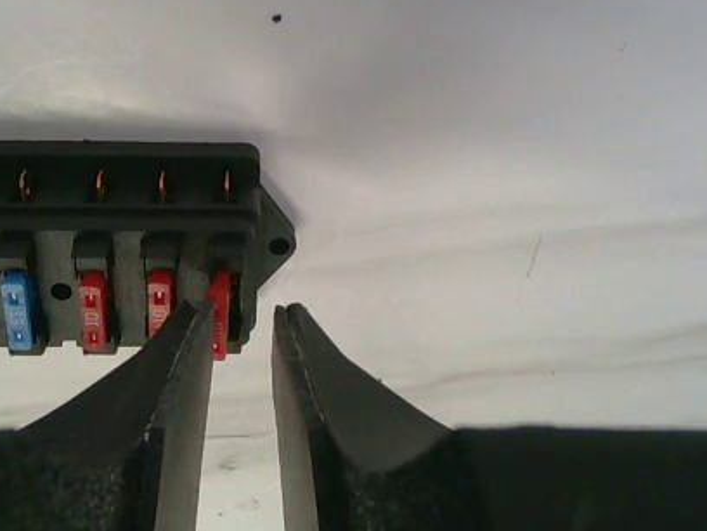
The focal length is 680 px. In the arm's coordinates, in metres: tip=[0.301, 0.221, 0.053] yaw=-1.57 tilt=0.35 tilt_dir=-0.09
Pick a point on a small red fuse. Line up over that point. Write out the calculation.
Small red fuse: pixel (220, 290)
Going straight down, the gripper lands at: (228, 286)
Error right in the picture ≈ -0.002 m
Error up in the picture ≈ 0.001 m
Picture right, in the arm's axes = (cos(yaw), sin(yaw)) = (cos(-1.57), sin(-1.57)) = (0.001, -1.000)
Picture up, in the arm's axes = (-sin(yaw), cos(yaw)) = (1.000, 0.001)
Move = error right × picture right + error up × picture up = -0.002 × (0.001, -1.000) + 0.001 × (1.000, 0.001) = (0.001, 0.002) m
New position = tip + move = (0.301, 0.221) + (0.001, 0.002) = (0.302, 0.223) m
Distance to move = √(0.001² + 0.002²) = 0.002 m
Lined up already (within 0.02 m)? 0.002 < 0.02, so yes
